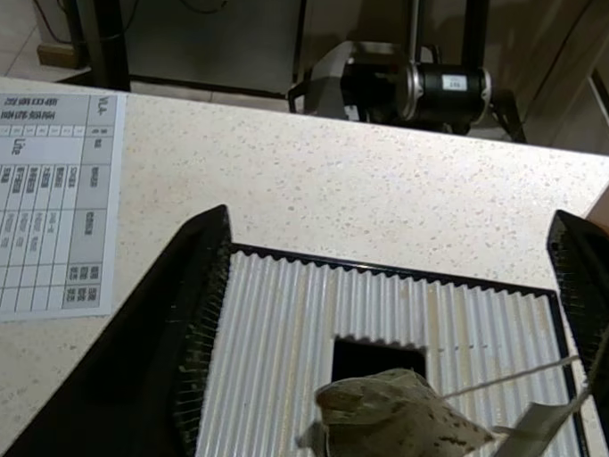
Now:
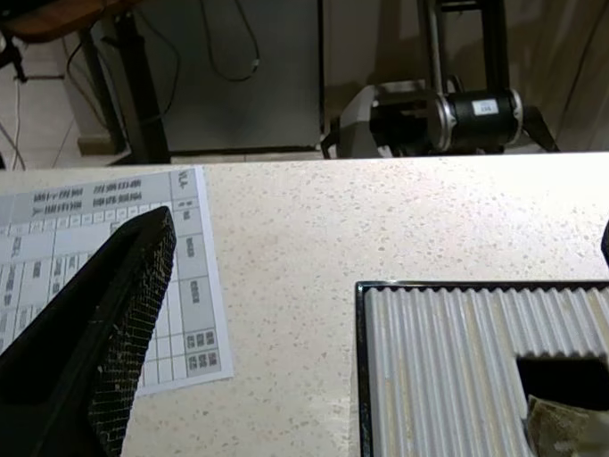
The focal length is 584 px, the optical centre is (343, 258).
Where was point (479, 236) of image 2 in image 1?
[392, 211]
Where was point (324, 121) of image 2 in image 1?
[297, 70]
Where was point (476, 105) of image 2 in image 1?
[446, 79]
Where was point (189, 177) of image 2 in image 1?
[110, 104]
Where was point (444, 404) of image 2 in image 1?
[246, 375]
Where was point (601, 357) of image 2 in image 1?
[421, 349]
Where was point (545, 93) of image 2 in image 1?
[522, 78]
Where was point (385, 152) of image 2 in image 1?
[351, 111]
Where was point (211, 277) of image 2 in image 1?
[110, 210]
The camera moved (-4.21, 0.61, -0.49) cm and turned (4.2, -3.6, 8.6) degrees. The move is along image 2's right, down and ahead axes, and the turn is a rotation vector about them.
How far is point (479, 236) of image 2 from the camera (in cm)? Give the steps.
In image 1: (392, 211)
Lens distortion: small
With the camera's turn undone = (392, 211) rotated by (-4.2, 3.6, -8.6) degrees = (424, 244)
Disparity in x = 424 - 479 = -55 px
Pixels from centre = 424 - 343 = 81 px
Depth = (focal length * move right - pixels from centre * move ahead) / disparity = (584 * (-4.21) - 81 * (-0.49)) / (-55) = (-2458.64 - (-39.69)) / (-55) = -2418.95 / (-55) = 44.0 cm
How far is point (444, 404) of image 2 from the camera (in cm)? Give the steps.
In image 1: (246, 375)
Lens distortion: small
With the camera's turn undone = (246, 375) rotated by (-4.2, 3.6, -8.6) degrees = (304, 430)
Disparity in x = 304 - 444 = -140 px
Pixels from centre = 304 - 343 = -39 px
Depth = (focal length * move right - pixels from centre * move ahead) / disparity = (584 * (-4.21) - (-39) * (-0.49)) / (-140) = (-2458.64 - 19.11) / (-140) = -2477.75 / (-140) = 17.7 cm
